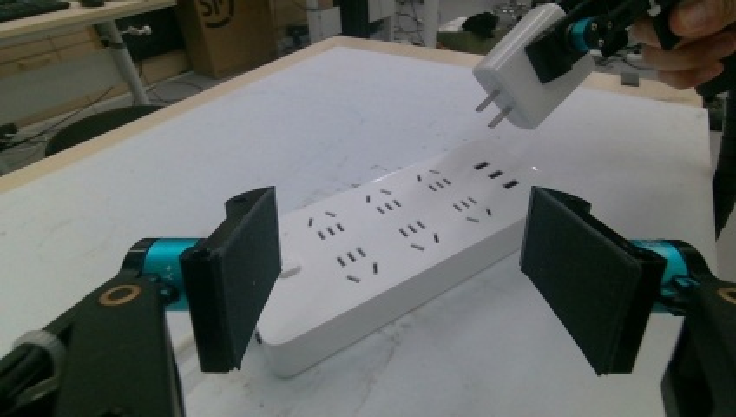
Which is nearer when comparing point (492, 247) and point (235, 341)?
point (235, 341)

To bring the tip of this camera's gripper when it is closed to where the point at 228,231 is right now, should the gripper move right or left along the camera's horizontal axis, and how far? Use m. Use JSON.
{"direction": "left", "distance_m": 0.039}

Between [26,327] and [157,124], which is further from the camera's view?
[157,124]

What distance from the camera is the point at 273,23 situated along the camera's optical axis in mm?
2575

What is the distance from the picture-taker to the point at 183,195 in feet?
1.026

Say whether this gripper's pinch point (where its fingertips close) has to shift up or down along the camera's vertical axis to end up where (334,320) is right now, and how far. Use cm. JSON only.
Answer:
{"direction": "down", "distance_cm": 4.7}

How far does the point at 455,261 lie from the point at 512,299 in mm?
42

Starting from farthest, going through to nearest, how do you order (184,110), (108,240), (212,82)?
1. (212,82)
2. (184,110)
3. (108,240)

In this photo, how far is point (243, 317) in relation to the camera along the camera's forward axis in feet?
0.267

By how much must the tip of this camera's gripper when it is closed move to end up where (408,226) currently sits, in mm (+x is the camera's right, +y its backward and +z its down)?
(15, -116, 4)

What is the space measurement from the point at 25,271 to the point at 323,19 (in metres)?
2.155

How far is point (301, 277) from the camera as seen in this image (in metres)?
0.201

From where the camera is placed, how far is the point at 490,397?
0.178 meters

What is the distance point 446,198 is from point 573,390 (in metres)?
0.125

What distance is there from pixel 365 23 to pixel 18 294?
55.25 inches

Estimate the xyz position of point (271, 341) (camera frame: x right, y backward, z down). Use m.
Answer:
(-0.044, -0.172, 0.061)

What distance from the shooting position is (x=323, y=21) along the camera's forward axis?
2.114 meters

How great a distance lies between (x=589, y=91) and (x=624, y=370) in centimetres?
46.5

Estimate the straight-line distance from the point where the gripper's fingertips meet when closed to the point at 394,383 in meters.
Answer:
0.106

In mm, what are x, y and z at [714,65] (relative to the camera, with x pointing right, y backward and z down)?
(203, -220, -84)

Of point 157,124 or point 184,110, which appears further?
point 184,110

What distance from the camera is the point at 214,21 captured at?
7.329ft

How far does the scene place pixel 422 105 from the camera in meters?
0.433

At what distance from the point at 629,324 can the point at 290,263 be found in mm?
163

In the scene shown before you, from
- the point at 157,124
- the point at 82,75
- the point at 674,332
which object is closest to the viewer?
the point at 674,332

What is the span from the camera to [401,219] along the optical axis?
0.234m

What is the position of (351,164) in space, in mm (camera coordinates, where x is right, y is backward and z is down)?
(-15, -340, -40)
